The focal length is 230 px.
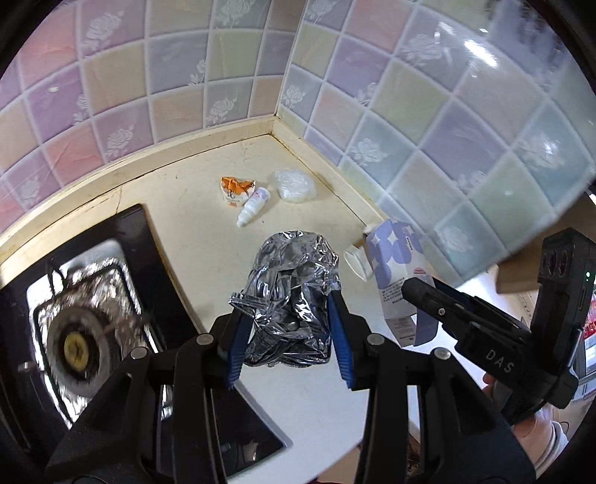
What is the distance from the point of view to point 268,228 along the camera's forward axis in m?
0.368

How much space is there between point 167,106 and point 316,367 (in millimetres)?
472

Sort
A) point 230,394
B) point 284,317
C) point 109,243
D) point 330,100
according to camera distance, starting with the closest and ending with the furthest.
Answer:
point 284,317 < point 230,394 < point 109,243 < point 330,100

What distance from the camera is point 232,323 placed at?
85mm

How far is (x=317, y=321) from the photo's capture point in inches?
4.28

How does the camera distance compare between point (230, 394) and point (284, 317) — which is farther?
point (230, 394)

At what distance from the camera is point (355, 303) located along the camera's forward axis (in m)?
0.333

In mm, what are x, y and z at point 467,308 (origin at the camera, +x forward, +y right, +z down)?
(147, 149, 62)

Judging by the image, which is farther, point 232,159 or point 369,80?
point 232,159

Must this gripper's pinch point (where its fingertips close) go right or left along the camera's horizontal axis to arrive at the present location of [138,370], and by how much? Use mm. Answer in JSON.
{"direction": "left", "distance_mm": 49}

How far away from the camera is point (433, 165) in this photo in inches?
10.96

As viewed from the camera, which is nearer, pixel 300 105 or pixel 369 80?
pixel 369 80

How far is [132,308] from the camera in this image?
233 millimetres

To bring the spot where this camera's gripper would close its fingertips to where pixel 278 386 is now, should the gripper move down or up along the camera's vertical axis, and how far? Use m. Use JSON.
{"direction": "down", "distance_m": 0.157}

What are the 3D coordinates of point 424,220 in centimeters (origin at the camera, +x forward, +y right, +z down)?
(33.0, 21.4, -2.5)

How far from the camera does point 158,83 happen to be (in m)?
0.263

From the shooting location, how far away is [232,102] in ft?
1.283

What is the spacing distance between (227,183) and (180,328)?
23.8 cm

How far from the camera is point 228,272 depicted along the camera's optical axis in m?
0.315

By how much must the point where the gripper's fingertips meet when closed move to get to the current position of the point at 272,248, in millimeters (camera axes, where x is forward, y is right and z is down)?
(8, -12, -27)

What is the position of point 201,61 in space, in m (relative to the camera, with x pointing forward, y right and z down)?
(0.279, -0.152, -0.289)

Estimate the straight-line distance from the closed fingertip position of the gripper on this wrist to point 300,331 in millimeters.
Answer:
28

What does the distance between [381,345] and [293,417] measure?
0.255 m

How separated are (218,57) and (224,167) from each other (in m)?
0.214

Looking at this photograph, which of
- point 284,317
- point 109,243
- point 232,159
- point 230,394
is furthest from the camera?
point 232,159

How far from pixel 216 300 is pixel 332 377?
19.0 cm

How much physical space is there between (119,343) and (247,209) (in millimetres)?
275
